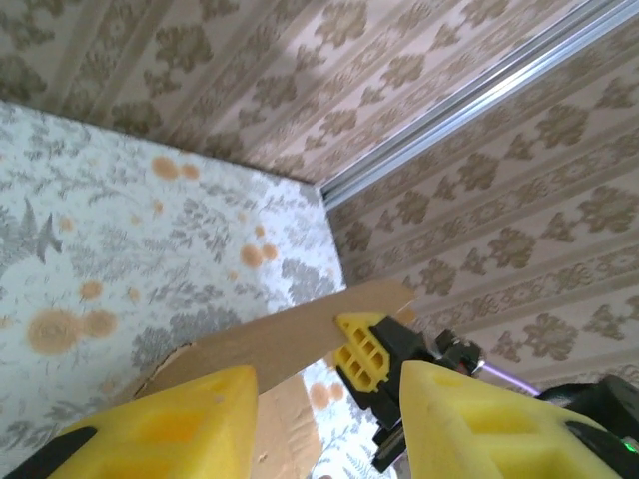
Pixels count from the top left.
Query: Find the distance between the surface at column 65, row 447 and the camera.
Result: approx. 2.3 inches
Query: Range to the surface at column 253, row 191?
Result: approx. 26.6 inches
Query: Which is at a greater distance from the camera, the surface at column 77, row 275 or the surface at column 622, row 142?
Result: the surface at column 622, row 142
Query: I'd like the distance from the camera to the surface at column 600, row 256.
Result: approx. 20.6 inches
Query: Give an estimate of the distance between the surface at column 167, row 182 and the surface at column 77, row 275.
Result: approx. 7.4 inches
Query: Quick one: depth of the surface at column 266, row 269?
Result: approx. 24.5 inches
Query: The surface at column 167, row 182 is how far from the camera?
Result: approx. 21.9 inches
